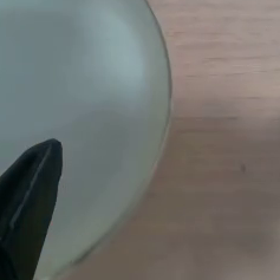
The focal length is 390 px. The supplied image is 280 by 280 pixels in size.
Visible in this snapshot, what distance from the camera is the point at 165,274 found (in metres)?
0.135

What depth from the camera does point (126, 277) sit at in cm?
13.6

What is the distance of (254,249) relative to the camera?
5.22 inches

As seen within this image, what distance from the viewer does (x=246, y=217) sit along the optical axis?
137 millimetres

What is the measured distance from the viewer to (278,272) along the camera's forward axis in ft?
0.423

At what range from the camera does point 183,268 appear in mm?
134

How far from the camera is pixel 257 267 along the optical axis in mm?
130

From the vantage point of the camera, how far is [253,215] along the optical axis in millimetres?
137
